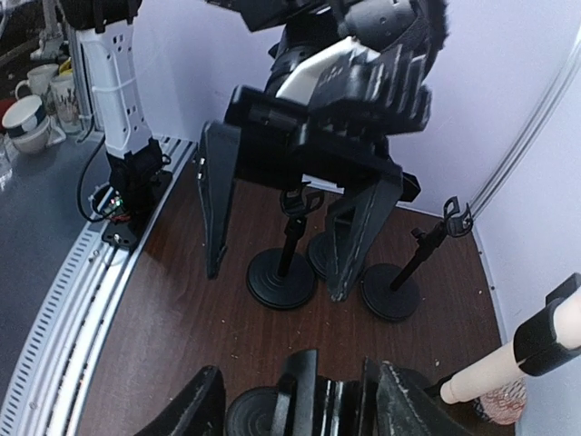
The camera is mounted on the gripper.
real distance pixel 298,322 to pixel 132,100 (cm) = 40.7
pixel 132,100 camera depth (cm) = 36.5
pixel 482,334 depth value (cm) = 49.5
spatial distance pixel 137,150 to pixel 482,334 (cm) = 69.1
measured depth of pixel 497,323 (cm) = 52.5
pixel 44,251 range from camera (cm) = 41.8
